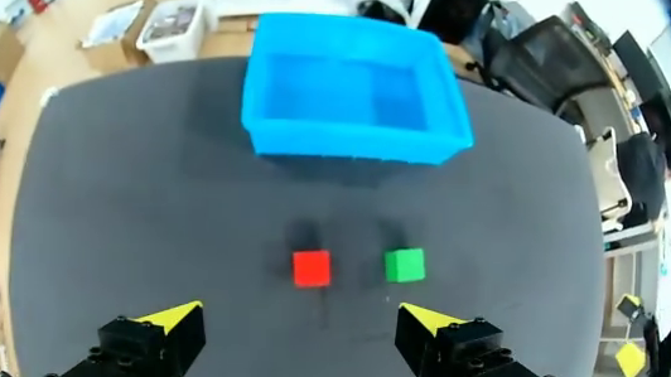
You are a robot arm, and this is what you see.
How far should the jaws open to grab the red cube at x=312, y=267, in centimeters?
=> It's about 3 centimeters across.
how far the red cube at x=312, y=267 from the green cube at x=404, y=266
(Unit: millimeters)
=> Straight line: 89 millimeters.
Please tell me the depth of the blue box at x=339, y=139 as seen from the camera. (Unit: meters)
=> Depth: 0.24 meters.
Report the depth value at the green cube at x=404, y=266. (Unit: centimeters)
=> Somewhere near 24 centimeters.
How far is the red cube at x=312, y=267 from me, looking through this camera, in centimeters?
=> Around 23 centimeters.
